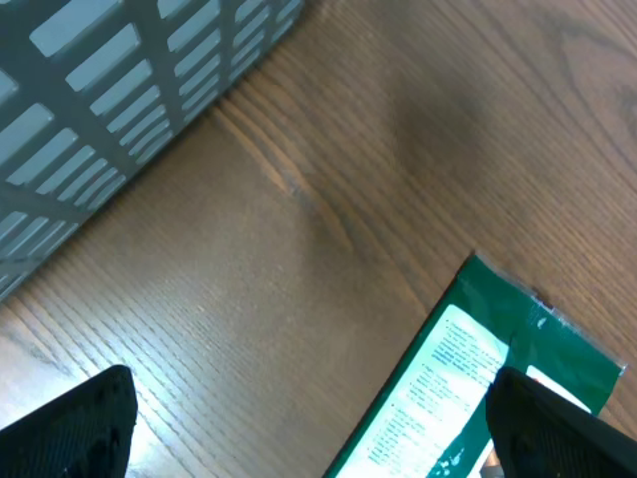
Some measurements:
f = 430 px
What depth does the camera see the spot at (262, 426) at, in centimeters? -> approximately 28.2 centimeters
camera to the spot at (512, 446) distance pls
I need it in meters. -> approximately 0.086 meters
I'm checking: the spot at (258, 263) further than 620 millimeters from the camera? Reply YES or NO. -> NO
